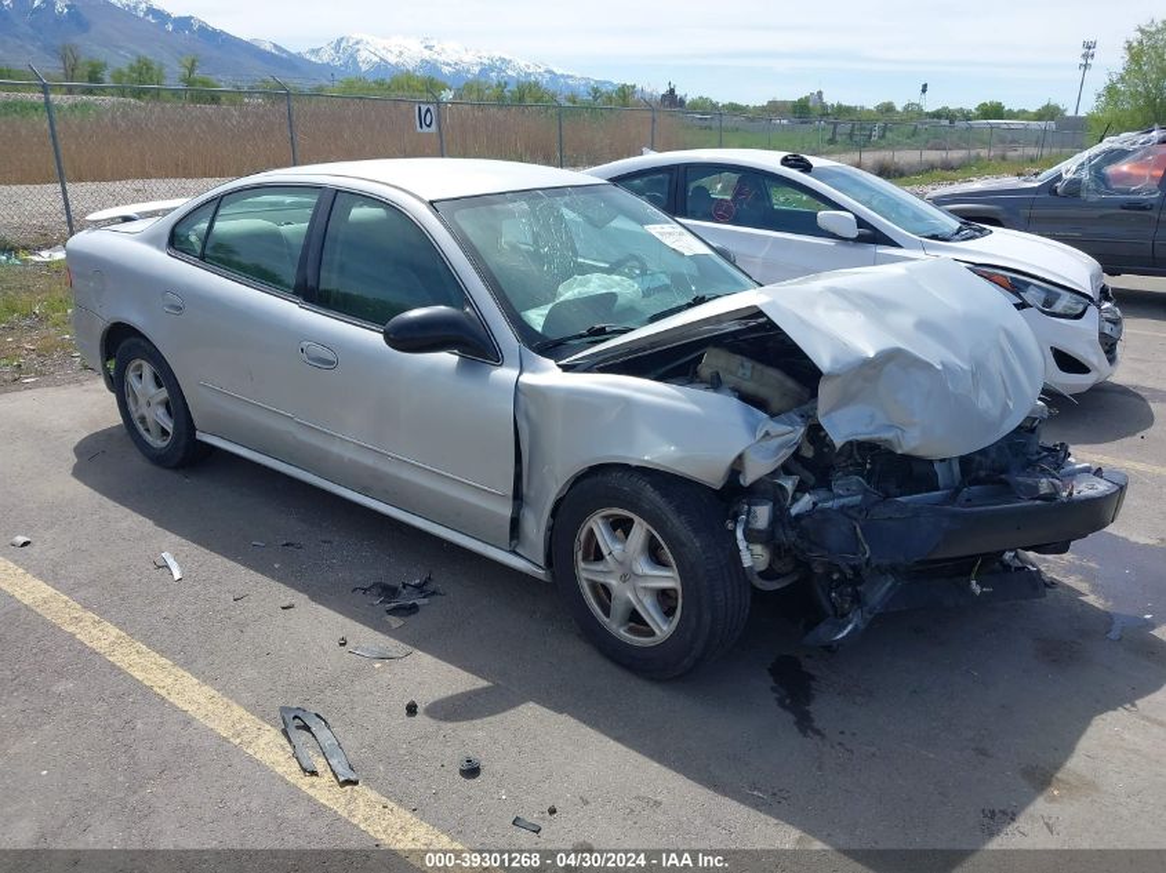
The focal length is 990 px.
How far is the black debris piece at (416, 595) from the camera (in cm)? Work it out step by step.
Edge pixels: (385, 611), (434, 582)
Actual size ≈ 24.0 cm
Apparent size = √((434 - 385)² + (611 - 582)²) = 57 px
Depth = focal length · actual size / apparent size = 990 · 24.0 / 57 = 416.8 cm
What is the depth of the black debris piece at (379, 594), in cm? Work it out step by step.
Edge pixels: (352, 591), (400, 591)
Actual size ≈ 20.3 cm
Apparent size = 400 - 352 = 48 px
Depth = focal length · actual size / apparent size = 990 · 20.3 / 48 = 418.7 cm
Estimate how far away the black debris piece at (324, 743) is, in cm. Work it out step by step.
Edge pixels: (279, 707), (358, 784)
Actual size ≈ 35.5 cm
Apparent size = √((358 - 279)² + (784 - 707)²) = 110 px
Depth = focal length · actual size / apparent size = 990 · 35.5 / 110 = 319.5 cm
